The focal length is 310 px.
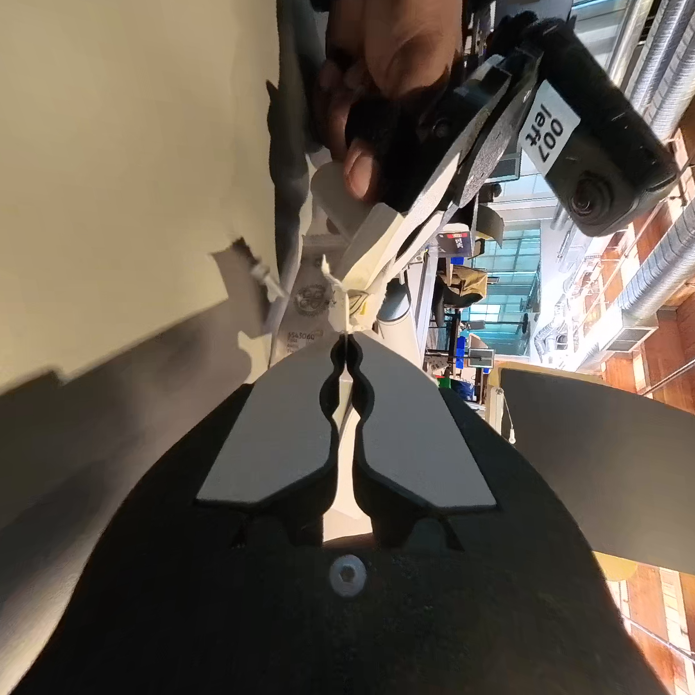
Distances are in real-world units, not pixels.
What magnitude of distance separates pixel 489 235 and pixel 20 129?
3.265 metres

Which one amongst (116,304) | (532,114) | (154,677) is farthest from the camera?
(532,114)

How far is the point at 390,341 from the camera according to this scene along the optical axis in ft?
1.218

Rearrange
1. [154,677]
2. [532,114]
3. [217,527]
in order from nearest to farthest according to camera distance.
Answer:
[154,677] < [217,527] < [532,114]

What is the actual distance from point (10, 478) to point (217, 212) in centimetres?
11.1

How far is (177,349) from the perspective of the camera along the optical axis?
0.396 ft

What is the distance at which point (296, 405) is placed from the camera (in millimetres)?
88

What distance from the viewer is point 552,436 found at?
0.561m

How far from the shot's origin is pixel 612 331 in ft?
12.902

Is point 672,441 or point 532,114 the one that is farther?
point 672,441

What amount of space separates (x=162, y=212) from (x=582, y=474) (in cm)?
68.6

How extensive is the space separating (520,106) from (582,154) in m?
0.040

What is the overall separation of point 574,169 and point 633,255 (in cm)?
605.7

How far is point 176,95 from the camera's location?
0.379 ft

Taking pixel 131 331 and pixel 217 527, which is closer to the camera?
pixel 217 527

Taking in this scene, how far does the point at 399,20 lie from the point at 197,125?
108mm

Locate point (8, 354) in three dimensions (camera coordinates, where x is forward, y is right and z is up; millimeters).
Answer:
(76, -82, -2)

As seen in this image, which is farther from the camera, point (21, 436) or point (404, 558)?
point (21, 436)

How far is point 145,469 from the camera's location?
0.110 meters

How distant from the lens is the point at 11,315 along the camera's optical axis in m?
0.077

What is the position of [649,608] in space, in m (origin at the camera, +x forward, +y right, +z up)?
(3.633, 3.611, -3.129)

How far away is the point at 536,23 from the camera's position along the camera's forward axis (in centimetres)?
16.4

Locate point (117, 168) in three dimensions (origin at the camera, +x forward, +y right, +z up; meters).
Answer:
(0.098, -0.070, 0.054)
